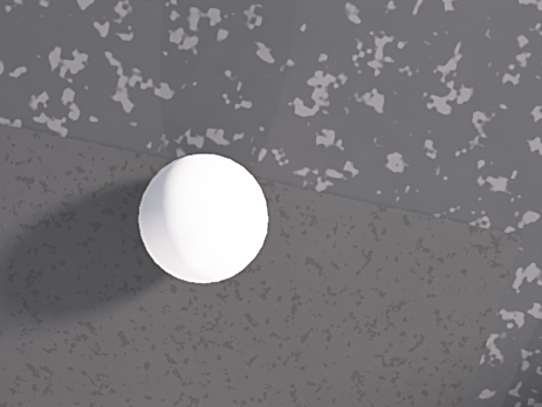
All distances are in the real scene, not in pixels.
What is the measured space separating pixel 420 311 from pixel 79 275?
121mm

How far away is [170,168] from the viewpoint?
7.67 inches

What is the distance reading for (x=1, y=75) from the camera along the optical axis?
0.692ft

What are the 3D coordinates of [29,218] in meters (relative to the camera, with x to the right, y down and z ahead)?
(-0.083, 0.005, 0.222)

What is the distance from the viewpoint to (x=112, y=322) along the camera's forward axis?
9.17 inches

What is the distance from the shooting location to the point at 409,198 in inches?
8.92

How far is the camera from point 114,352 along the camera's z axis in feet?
0.773

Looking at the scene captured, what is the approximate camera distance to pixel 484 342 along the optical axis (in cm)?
24.0

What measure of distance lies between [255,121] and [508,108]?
8.3 cm

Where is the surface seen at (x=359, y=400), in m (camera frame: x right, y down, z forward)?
(0.033, 0.072, 0.244)

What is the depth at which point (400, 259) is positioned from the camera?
231mm

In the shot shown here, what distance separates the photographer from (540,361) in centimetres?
24.3

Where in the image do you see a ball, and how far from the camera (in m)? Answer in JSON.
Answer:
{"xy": [203, 218], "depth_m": 0.184}

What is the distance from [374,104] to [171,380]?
12.2 centimetres

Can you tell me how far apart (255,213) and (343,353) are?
0.247ft
